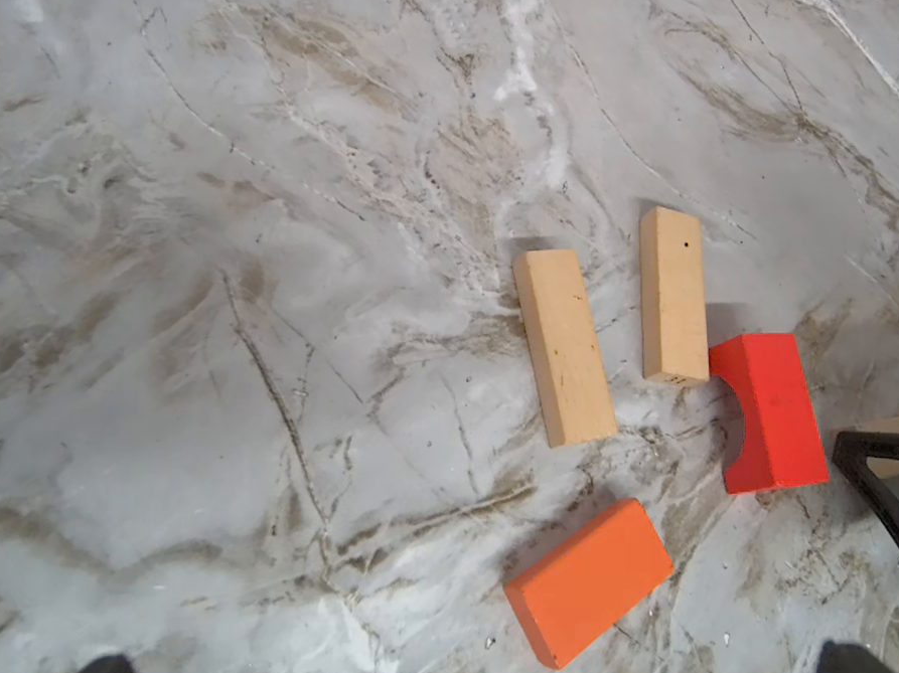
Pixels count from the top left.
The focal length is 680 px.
- Suppose someone rolled the orange block located at (605, 568) directly at the red block located at (759, 363). Would it head toward the left or right of the photo?
A: left
B: right
- B
- If something struck the orange block located at (605, 568) on its right as seen in the photo, would the orange block located at (605, 568) move toward the middle or the edge of the frame?
A: the middle
B: the edge
- A
